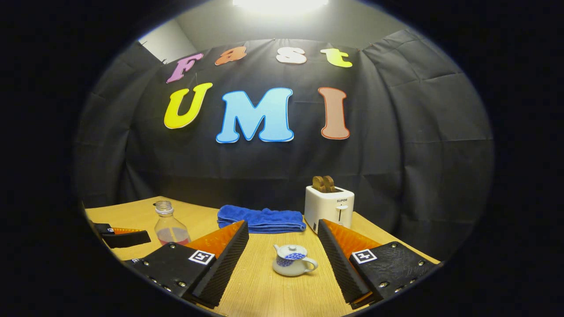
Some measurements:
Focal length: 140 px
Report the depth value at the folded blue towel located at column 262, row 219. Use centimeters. approx. 48.9 centimetres
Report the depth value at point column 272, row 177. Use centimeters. approx. 61.2 centimetres
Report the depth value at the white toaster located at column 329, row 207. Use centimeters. approx. 38.5 centimetres
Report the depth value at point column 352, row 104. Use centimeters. approx. 65.4 centimetres
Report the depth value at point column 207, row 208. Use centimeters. approx. 59.3 centimetres
